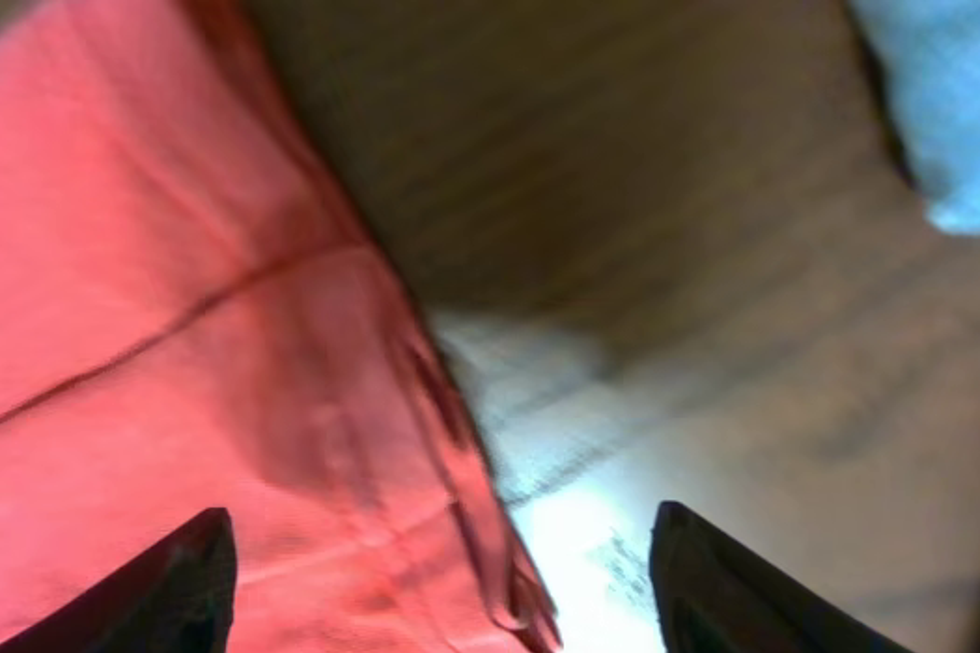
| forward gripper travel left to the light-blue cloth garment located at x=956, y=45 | 2.1 centimeters |
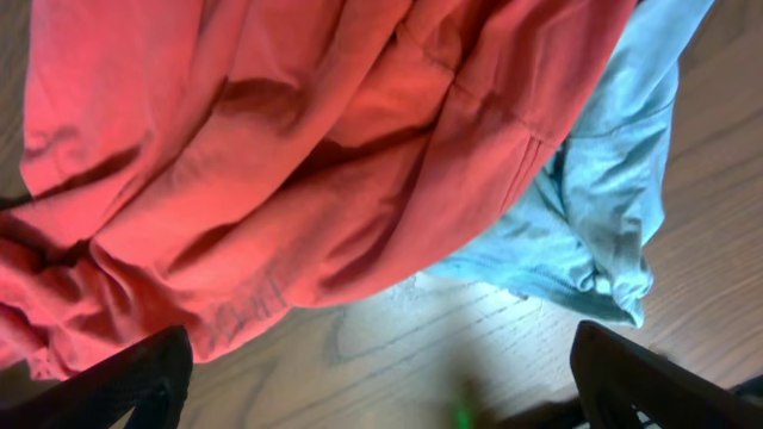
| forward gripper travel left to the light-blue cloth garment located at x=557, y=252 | 16.6 centimeters |
